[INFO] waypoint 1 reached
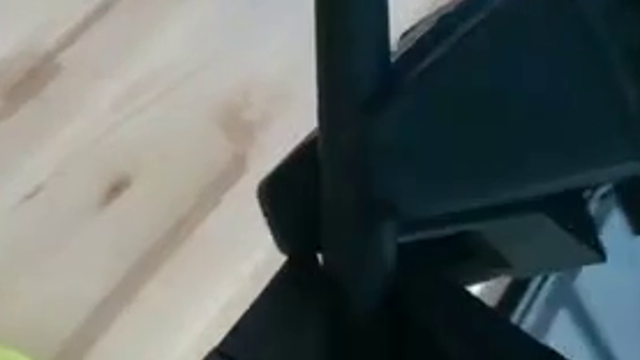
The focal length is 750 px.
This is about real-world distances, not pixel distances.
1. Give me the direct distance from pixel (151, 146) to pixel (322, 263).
30.8 centimeters.
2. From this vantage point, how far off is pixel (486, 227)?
14.0 centimeters.
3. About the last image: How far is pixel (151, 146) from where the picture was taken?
38.9 centimeters.
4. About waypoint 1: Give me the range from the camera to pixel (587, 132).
9.7 centimeters.
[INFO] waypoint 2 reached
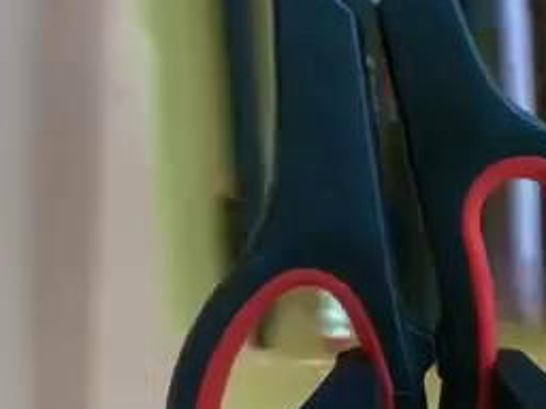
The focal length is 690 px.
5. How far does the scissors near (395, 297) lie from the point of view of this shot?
9.4 centimeters.
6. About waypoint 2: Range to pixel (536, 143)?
9.5 centimeters.
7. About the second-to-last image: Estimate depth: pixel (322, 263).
9.6 centimeters.
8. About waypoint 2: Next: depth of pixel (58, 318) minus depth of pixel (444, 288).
11.0 centimeters.
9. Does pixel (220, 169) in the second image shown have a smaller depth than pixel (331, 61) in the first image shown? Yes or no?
No.
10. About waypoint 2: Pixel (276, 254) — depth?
9.5 centimeters.
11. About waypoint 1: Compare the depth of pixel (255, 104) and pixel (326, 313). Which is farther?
Pixel (255, 104).
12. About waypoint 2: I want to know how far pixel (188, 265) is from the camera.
20.0 centimeters.
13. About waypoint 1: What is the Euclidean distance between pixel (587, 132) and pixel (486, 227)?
4.5 centimeters.
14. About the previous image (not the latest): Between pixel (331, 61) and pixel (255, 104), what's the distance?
33.7 centimeters.
